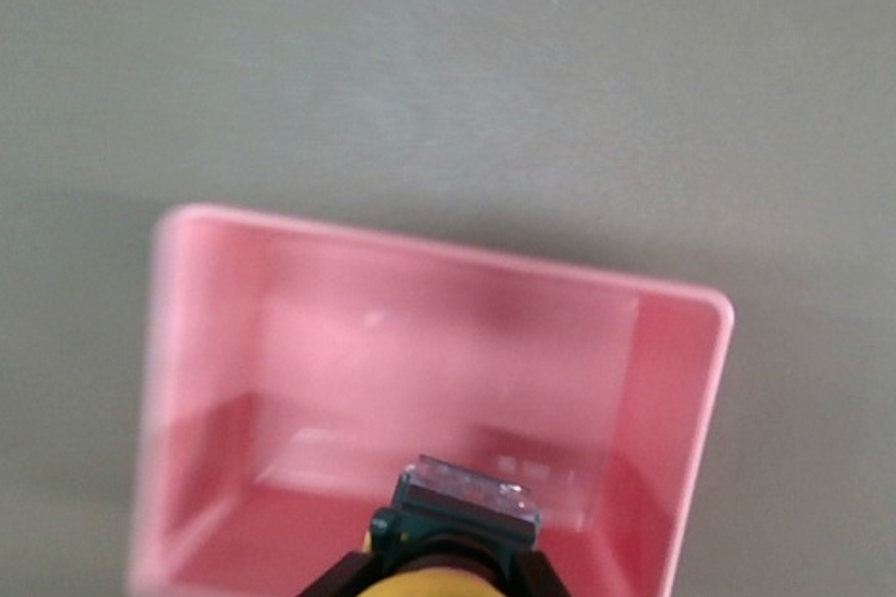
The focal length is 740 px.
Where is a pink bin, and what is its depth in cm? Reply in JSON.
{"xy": [323, 355], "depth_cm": 25.6}
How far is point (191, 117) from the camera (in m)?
0.24
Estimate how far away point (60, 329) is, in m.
0.25
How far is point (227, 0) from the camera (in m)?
0.24
